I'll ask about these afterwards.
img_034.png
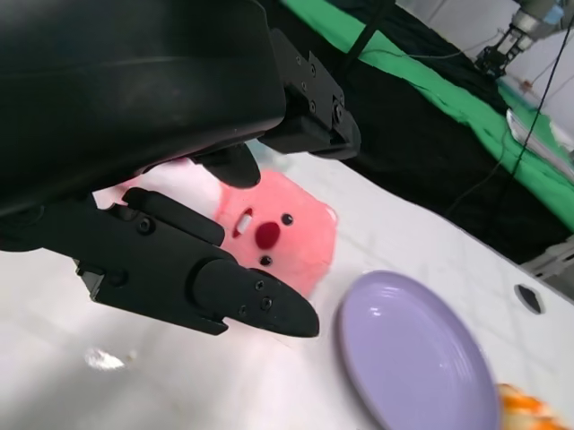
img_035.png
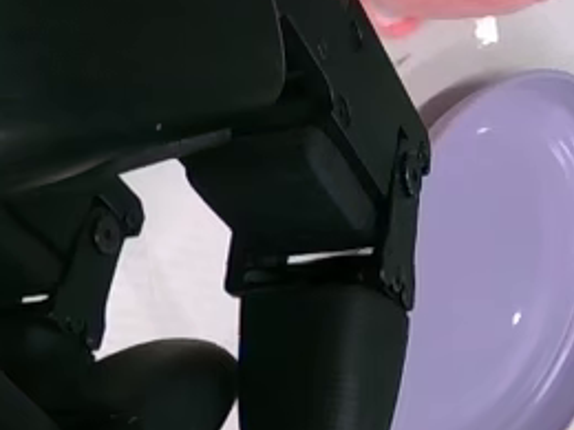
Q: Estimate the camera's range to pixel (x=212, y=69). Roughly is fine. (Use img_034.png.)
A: approximately 71 mm
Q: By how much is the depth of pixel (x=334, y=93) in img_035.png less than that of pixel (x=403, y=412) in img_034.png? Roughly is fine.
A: 219 mm
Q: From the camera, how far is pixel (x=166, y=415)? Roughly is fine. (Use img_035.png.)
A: approximately 115 mm
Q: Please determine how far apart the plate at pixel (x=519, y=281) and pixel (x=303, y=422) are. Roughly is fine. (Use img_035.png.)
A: approximately 333 mm
